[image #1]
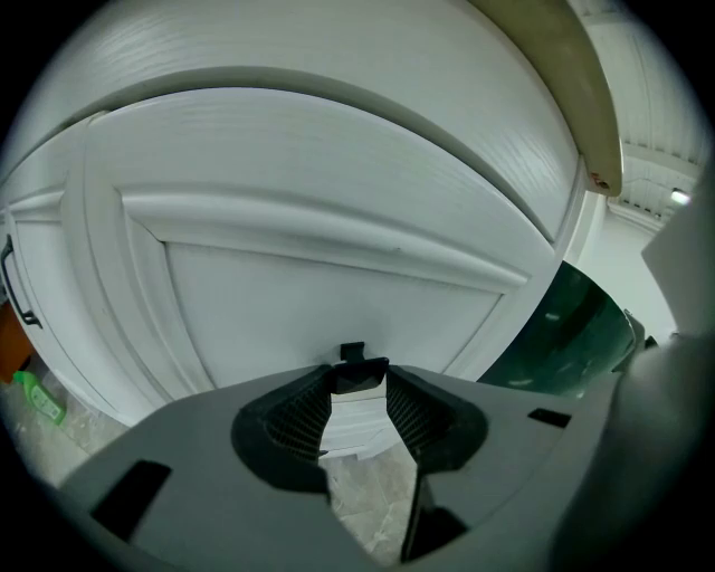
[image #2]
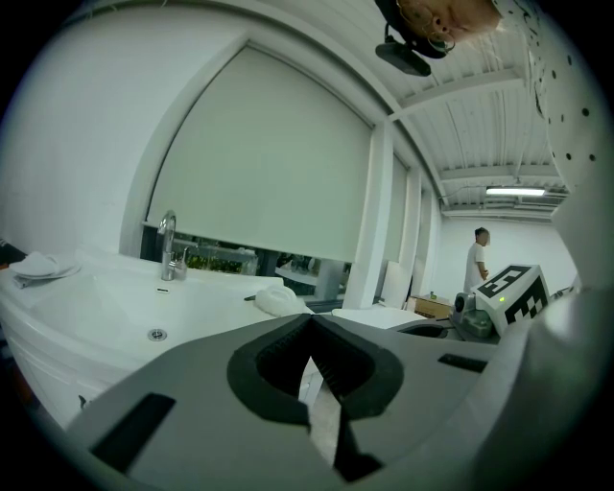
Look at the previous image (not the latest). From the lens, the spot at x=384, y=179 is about two inches away.
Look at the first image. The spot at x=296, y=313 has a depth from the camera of three inches.
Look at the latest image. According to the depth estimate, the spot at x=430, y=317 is fifty inches from the camera.
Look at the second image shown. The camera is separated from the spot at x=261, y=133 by thirty inches.
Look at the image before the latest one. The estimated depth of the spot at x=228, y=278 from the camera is three inches.
